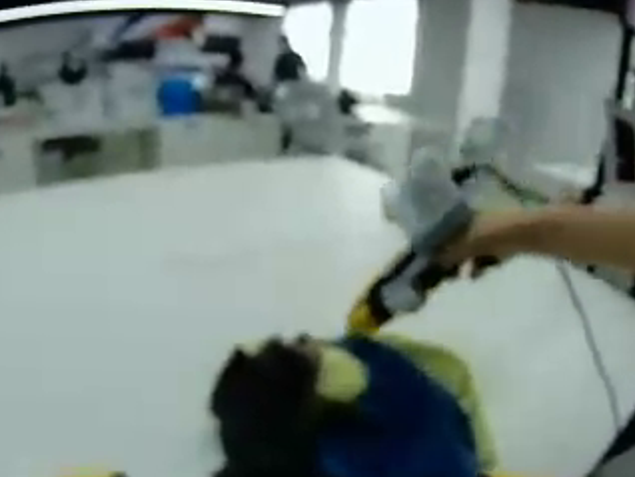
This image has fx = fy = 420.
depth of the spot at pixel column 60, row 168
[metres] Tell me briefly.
Close to 4.0 m.

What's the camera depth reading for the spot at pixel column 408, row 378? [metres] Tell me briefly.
0.4 m.

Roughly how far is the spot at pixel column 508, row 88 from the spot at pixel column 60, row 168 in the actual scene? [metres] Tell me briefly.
It's about 5.2 m.

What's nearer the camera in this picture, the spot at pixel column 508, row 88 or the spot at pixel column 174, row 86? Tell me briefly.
It's the spot at pixel column 174, row 86.

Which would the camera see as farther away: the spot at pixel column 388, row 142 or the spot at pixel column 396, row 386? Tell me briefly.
The spot at pixel column 388, row 142 is farther.

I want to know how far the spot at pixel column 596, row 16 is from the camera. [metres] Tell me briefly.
Looks like 3.6 m.

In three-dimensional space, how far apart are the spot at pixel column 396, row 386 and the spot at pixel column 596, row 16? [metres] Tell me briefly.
It's about 5.3 m.

